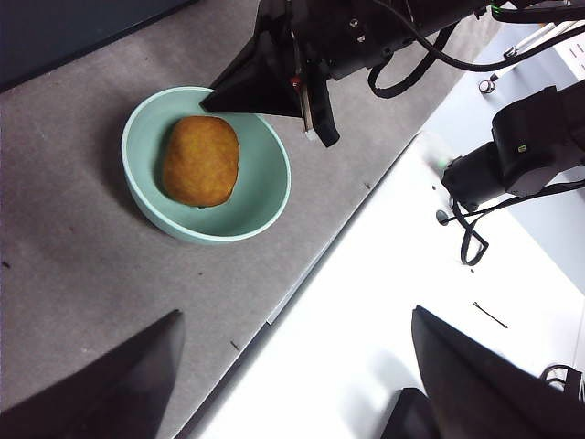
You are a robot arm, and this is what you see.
For alignment with the teal bowl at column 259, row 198, would you move the gripper left or right?
left

how far forward along the approach axis is the teal bowl relative to the finger tips
[cm]
21.0 cm

